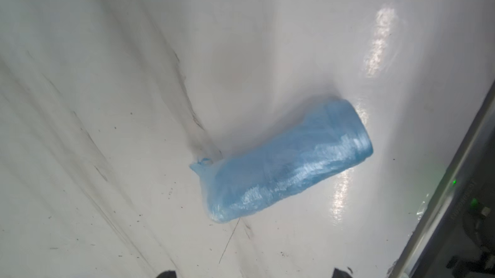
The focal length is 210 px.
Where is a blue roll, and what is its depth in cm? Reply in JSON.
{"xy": [248, 181], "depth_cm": 12.9}
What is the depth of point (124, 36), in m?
0.135
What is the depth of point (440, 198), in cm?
15.7
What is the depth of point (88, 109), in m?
0.161
